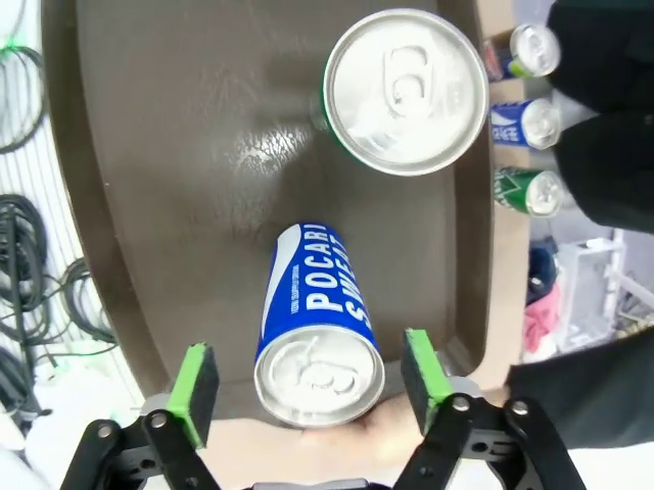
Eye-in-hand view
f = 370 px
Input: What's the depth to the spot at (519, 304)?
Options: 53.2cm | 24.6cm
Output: 53.2cm
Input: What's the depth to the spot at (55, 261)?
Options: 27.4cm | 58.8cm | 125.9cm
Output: 58.8cm
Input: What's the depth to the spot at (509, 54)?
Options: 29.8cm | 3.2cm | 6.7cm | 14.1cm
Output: 29.8cm
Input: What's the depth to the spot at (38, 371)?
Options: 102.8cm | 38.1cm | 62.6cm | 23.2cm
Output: 62.6cm
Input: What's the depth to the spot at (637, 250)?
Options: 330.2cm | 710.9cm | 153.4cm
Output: 153.4cm
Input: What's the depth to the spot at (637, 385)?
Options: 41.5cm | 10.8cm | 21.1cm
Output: 21.1cm
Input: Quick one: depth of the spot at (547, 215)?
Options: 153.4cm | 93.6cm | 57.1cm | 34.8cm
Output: 34.8cm
